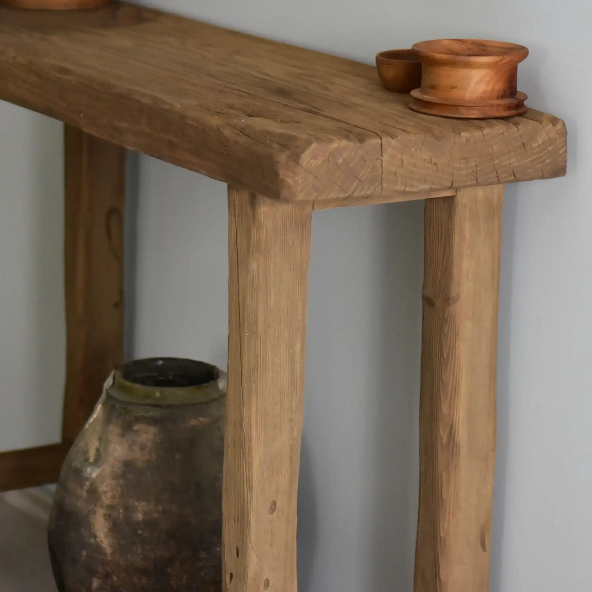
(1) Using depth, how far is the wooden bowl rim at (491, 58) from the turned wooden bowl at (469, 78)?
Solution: 0.03 m
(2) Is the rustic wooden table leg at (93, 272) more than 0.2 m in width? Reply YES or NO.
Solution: NO
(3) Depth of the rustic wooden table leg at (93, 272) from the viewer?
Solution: 2.68 m
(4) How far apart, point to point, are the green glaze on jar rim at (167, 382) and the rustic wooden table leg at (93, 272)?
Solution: 0.35 m
